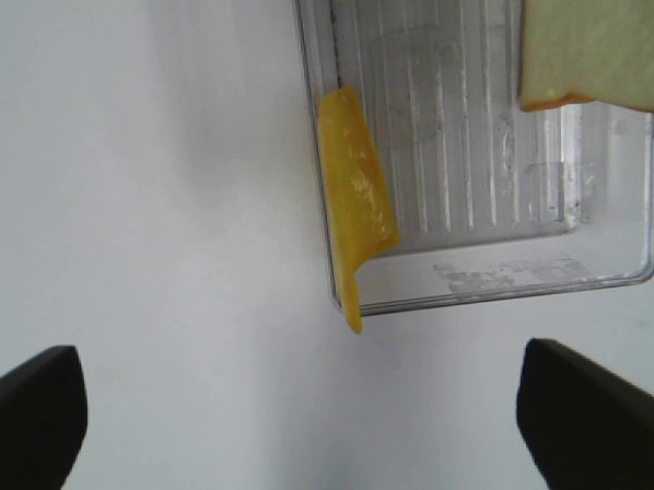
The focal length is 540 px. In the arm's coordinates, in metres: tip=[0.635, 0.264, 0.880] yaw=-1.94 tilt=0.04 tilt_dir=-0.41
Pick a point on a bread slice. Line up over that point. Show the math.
Bread slice: at (586, 48)
Spot straight below the gripper: (296, 207)
Offset right in the picture ~ 0.105 m
Offset up in the picture ~ 0.073 m
Picture right, in the arm's axes = (cos(yaw), sin(yaw)) = (cos(-1.94), sin(-1.94)) = (-0.361, -0.933)
Picture up, in the arm's axes = (-sin(yaw), cos(yaw)) = (0.933, -0.361)
Move = offset right * picture right + offset up * picture up = 0.105 * (-0.361, -0.933) + 0.073 * (0.933, -0.361) = (0.030, -0.124) m
New position = tip + move = (0.635, 0.264) + (0.030, -0.124) = (0.665, 0.140) m
Distance to move = sqrt(0.030**2 + (-0.124)**2) = 0.128 m
Lined up already (within 0.02 m)? 0.128 >= 0.02, so no
